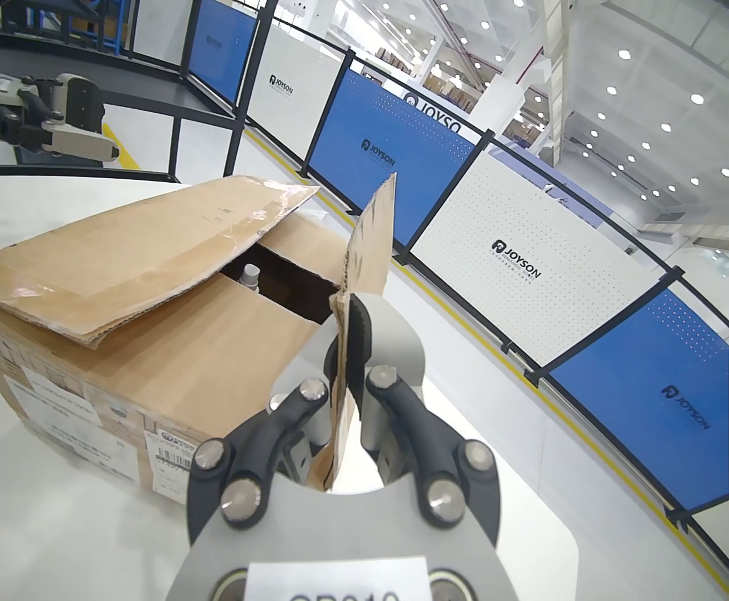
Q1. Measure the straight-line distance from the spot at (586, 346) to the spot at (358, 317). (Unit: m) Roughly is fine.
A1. 2.43 m

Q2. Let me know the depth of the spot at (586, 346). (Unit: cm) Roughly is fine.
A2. 187 cm

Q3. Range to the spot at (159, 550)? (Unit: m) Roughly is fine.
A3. 0.21 m

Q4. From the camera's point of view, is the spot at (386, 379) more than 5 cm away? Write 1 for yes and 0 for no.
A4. 1

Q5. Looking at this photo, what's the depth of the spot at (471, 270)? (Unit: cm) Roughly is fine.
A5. 224 cm

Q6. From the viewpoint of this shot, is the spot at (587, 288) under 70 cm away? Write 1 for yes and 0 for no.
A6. 0

